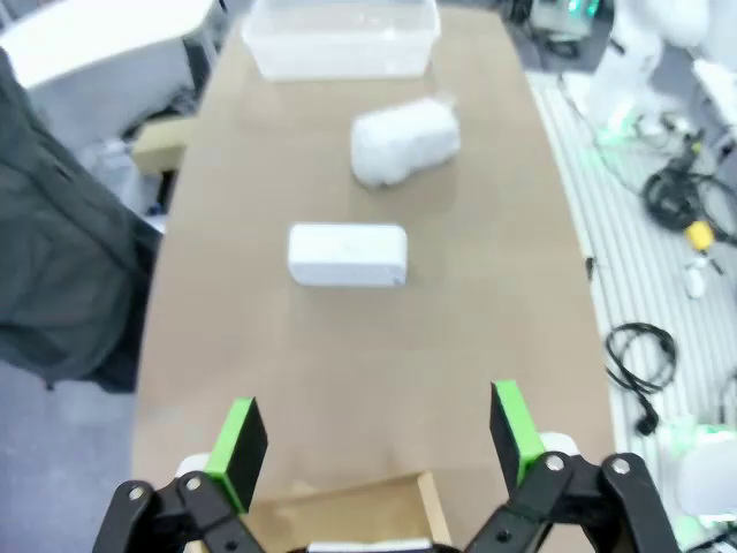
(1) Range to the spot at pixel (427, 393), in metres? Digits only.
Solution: 0.467
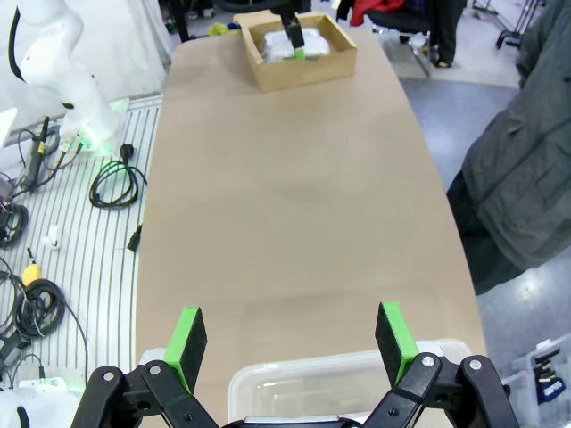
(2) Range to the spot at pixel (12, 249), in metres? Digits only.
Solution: 0.708
